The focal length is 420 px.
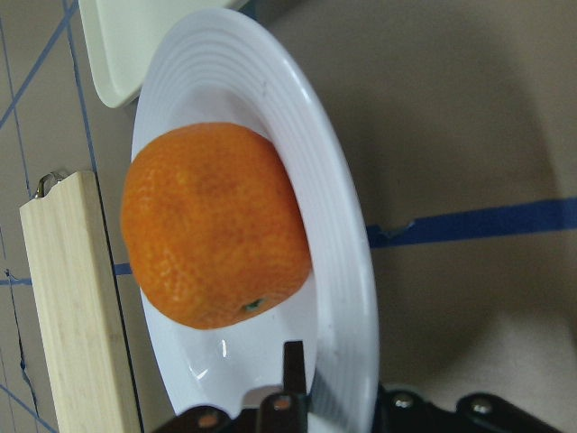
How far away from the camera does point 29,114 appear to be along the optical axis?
1.676 feet

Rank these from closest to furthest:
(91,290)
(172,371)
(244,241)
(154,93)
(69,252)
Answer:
(244,241)
(154,93)
(172,371)
(91,290)
(69,252)

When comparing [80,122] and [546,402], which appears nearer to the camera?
[546,402]

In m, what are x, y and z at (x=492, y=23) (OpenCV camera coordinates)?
(0.064, -0.061, 0.132)

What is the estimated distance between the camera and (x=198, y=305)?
0.435 feet

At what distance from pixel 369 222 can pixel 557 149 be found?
7.3 centimetres

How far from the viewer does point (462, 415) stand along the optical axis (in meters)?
0.104

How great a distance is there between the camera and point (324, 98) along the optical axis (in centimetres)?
18.4

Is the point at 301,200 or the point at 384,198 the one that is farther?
the point at 384,198

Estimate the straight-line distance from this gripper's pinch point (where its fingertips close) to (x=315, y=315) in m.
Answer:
0.027

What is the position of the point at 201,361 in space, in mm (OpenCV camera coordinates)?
(-49, 80, 232)

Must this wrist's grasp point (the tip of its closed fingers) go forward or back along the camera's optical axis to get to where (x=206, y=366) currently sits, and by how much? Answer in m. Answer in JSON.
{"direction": "forward", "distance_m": 0.070}

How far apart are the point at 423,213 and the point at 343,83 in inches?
2.51

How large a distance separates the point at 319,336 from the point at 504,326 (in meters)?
0.067

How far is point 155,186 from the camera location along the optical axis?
0.440 ft

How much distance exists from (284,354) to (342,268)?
0.144ft

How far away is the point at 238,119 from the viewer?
0.169 meters

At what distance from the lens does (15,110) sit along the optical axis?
556 mm

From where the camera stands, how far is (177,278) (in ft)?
0.423

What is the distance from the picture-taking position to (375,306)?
10.2 centimetres

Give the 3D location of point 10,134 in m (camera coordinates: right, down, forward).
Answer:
(-0.397, -0.116, 0.591)

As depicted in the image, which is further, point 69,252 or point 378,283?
point 69,252

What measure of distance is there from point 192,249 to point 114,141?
0.841 feet

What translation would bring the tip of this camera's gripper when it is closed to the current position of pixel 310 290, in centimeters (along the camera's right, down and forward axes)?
(-0.3, -2.5, 2.4)

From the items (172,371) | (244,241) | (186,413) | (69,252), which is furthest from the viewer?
(69,252)

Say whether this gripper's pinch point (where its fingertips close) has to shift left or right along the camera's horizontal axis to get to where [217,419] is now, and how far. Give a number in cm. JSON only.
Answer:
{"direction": "left", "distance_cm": 3.0}
